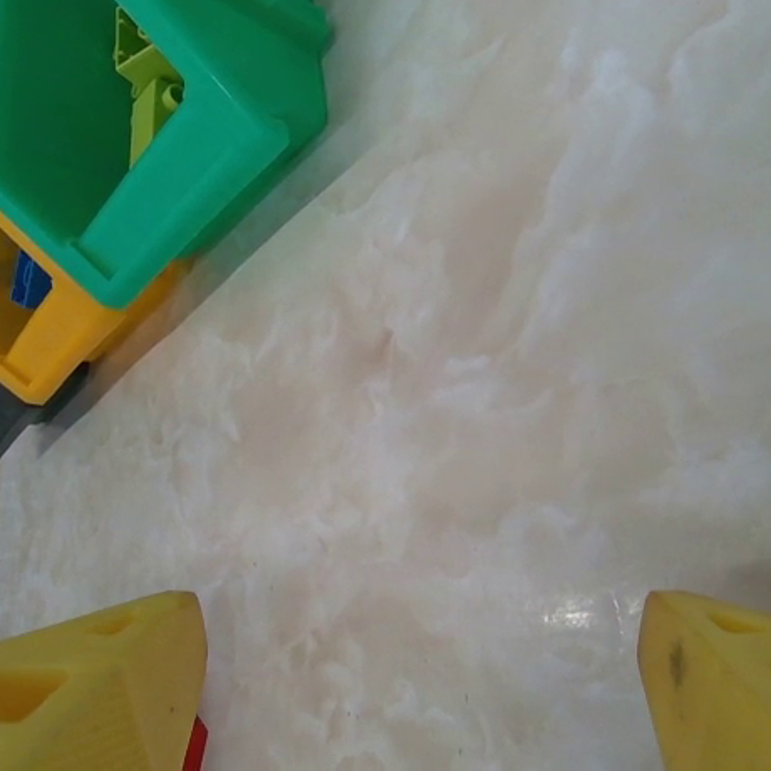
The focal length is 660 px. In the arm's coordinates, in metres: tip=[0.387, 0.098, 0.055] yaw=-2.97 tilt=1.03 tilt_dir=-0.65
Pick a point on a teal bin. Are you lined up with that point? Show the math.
Teal bin: at (242, 32)
Where the gripper would land, going straight down: (600, 601)
Offset right in the image ≈ -0.080 m
Offset up in the image ≈ 0.153 m
Image right, in the arm's axes = (cos(yaw), sin(yaw)) = (cos(-2.97), sin(-2.97)) = (-0.985, -0.171)
Image up, in the arm's axes = (-sin(yaw), cos(yaw)) = (0.171, -0.985)
Move = offset right × image right + offset up × image up = -0.080 × (-0.985, -0.171) + 0.153 × (0.171, -0.985) = (0.105, -0.137) m
Goal = tip + move = (0.387, 0.098) + (0.105, -0.137) = (0.492, -0.039) m
Distance to move = √(0.105² + (-0.137)²) = 0.173 m
Lined up (within 0.02 m)? 0.173 ≥ 0.02, so no
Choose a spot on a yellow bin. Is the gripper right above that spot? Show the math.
Yellow bin: at (25, 347)
Where the gripper would land, going straight down: (600, 601)
Offset right in the image ≈ -0.271 m
Offset up in the image ≈ 0.097 m
Image right, in the arm's axes = (cos(yaw), sin(yaw)) = (cos(-2.97), sin(-2.97)) = (-0.985, -0.171)
Image up, in the arm's axes = (-sin(yaw), cos(yaw)) = (0.171, -0.985)
Move = offset right × image right + offset up × image up = -0.271 × (-0.985, -0.171) + 0.097 × (0.171, -0.985) = (0.284, -0.049) m
Goal = tip + move = (0.387, 0.098) + (0.284, -0.049) = (0.671, 0.049) m
Distance to move = √(0.284² + (-0.049)²) = 0.288 m
Lined up (within 0.02 m)? 0.288 ≥ 0.02, so no
